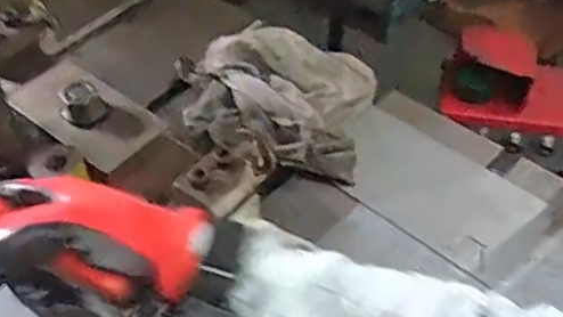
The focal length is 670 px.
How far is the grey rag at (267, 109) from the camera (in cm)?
81.3
